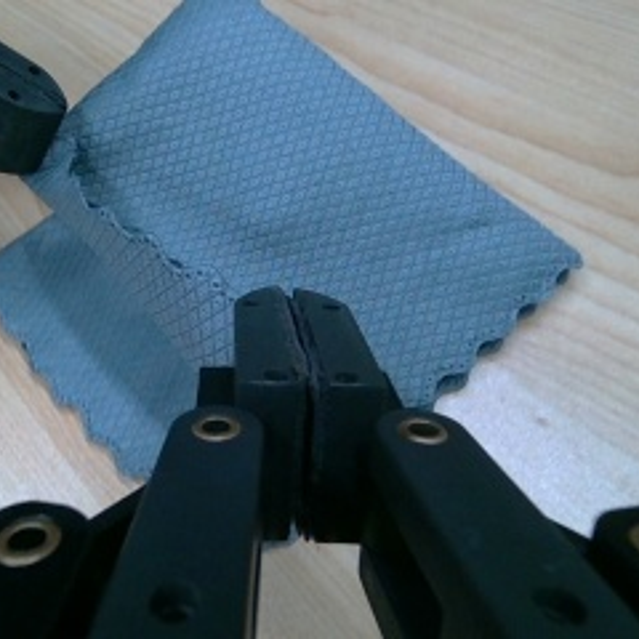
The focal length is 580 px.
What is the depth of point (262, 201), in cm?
14.0
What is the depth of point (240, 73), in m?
0.146
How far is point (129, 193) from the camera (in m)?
0.150
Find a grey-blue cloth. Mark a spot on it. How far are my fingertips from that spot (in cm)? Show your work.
Where the fingertips would meet: pixel (284, 353), depth ≈ 11.2 cm
Grey-blue cloth: pixel (238, 179), depth ≈ 14.3 cm
Forward = object depth - fingertip depth = 14.3 - 11.2 = 3.1 cm
Right of the fingertips ≈ -0.9 cm
Down from the fingertips ≈ -4.1 cm
Distance = √(forward² + right² + down²) = √(3.1² + (-0.9)² + (-4.1)²) = 5.2 cm
